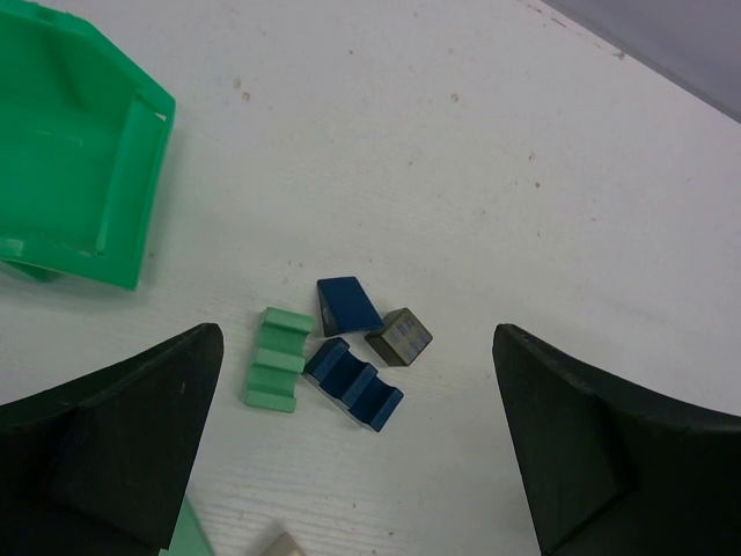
Which way should a virtual pan shift the view, right or left, so that the green plastic bin at <86, 121> drifts toward the centre?
left
If you covered the half of the photo that does show the green plastic bin at <86, 121>, which half would stay visible, right or left?
right
